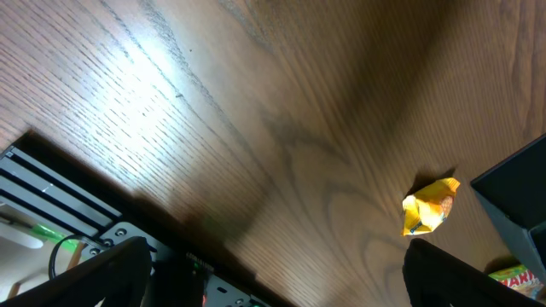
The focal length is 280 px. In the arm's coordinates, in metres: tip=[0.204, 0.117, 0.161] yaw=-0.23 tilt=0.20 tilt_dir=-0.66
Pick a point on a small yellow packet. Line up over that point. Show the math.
Small yellow packet: pixel (427, 205)
Spot straight below the gripper: (239, 91)
Error right in the picture ≈ 0.207 m
Error up in the picture ≈ -0.132 m
Picture right, in the arm's axes = (cos(yaw), sin(yaw)) = (cos(-0.23), sin(-0.23)) = (0.974, -0.228)
Picture up, in the arm's axes = (-sin(yaw), cos(yaw)) = (0.228, 0.974)
Move = error right * picture right + error up * picture up = 0.207 * (0.974, -0.228) + (-0.132) * (0.228, 0.974) = (0.172, -0.176) m
Target = tip + move = (0.204, 0.117) + (0.172, -0.176) = (0.376, -0.059) m
Length of the move = sqrt(0.172^2 + (-0.176)^2) = 0.246 m
Lined up before the move (within 0.02 m)? 0.246 >= 0.02, so no
